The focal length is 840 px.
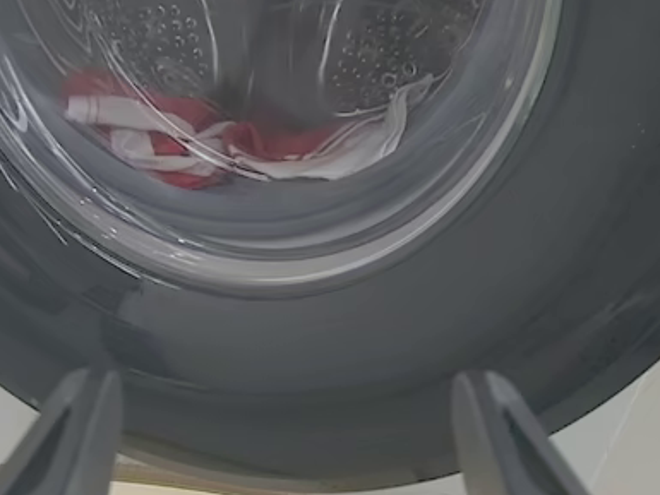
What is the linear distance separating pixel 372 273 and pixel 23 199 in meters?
0.202

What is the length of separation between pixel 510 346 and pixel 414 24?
21.5 cm

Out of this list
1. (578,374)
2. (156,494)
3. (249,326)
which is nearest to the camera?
(578,374)

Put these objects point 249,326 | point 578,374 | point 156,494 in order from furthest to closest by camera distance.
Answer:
point 156,494
point 249,326
point 578,374

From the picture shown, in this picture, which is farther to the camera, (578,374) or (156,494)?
(156,494)

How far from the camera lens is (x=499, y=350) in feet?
1.191

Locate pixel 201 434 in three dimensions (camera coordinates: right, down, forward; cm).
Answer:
(-6.5, 9.5, 41.7)

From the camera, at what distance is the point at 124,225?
0.468 m

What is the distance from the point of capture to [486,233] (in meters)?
0.364

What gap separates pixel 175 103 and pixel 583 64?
0.291m

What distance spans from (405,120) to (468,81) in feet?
0.202

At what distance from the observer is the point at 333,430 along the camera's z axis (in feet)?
1.289

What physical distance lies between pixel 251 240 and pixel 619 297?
0.229 m

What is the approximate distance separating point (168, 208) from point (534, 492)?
0.437m

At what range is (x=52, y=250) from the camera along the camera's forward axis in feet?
1.503

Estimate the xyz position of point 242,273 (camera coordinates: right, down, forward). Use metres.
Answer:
(-0.045, 0.014, 0.432)

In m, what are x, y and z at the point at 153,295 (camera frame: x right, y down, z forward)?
(-0.092, 0.026, 0.436)

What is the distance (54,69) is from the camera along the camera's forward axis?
1.618ft

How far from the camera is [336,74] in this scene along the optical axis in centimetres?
52.5

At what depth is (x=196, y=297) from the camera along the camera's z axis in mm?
429

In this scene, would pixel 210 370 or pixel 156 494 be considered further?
pixel 156 494

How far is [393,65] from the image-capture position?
510 millimetres
